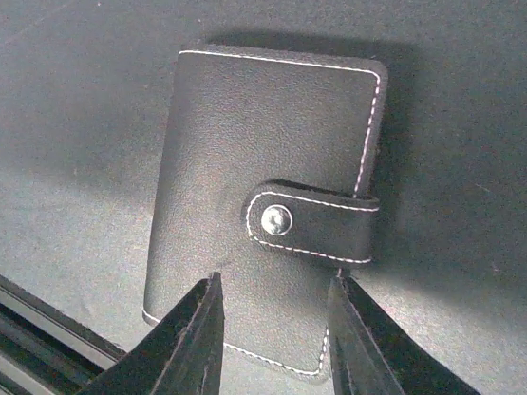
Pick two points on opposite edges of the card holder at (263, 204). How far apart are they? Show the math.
Actual size ≈ 10.2 cm
Edge pixels: (245, 354), (288, 52)
Size in the image = √((288 − 245)² + (354 − 52)²) = 305 px
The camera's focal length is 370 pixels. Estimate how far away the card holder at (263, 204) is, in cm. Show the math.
Distance = focal length × actual size / size in the image = 370 × 10.2 / 305 = 12.4 cm
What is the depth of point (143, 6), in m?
0.155
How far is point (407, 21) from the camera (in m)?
0.122
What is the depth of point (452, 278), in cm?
12.3
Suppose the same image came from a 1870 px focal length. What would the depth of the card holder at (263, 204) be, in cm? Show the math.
Distance = focal length × actual size / size in the image = 1870 × 10.2 / 305 = 62.5 cm
